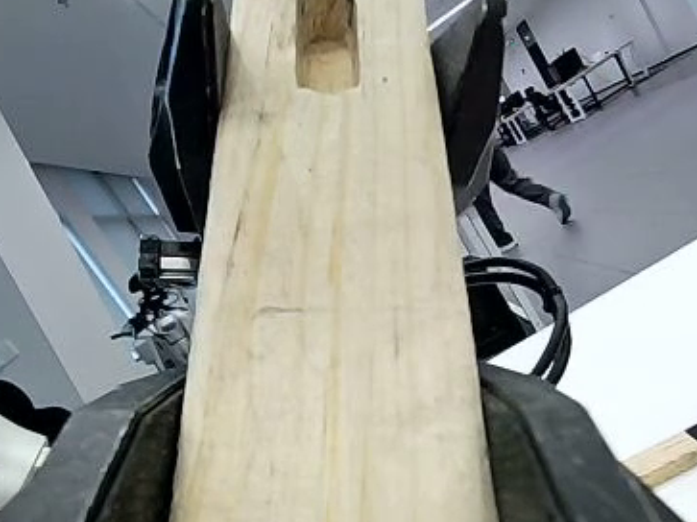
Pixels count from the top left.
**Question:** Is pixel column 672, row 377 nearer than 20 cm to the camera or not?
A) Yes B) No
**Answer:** B) No

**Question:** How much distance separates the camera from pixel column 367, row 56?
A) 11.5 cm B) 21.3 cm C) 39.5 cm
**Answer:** A) 11.5 cm

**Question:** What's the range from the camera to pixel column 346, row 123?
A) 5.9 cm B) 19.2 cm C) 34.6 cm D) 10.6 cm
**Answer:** D) 10.6 cm

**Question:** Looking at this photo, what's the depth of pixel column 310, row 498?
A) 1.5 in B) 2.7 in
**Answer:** B) 2.7 in

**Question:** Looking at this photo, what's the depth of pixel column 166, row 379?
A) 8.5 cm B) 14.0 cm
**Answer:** A) 8.5 cm

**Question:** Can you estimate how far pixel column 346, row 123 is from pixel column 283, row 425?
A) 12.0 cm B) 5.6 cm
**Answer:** B) 5.6 cm

